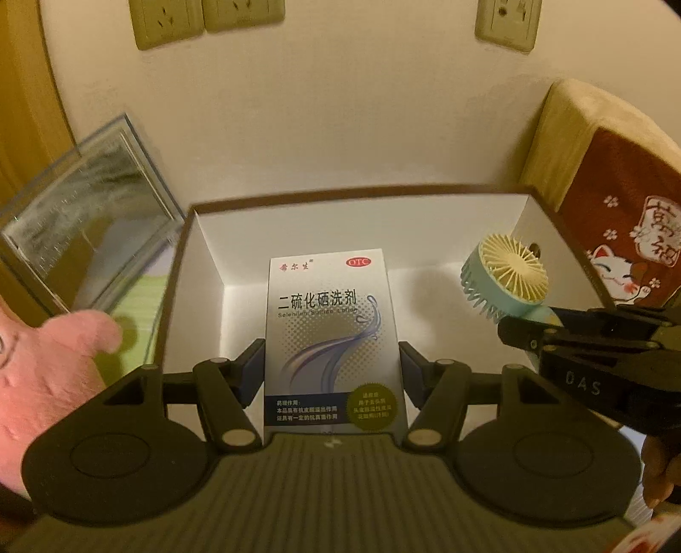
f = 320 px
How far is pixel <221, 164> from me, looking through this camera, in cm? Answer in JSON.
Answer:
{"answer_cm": 37.9}
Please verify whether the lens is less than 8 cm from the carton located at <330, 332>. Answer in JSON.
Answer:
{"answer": false}
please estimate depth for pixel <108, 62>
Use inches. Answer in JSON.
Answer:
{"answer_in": 9.5}
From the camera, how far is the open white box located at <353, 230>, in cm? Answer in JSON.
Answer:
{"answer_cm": 30.0}
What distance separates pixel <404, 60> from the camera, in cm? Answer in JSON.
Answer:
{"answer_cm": 29.5}
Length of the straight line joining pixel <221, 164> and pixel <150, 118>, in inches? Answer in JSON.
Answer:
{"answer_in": 4.5}
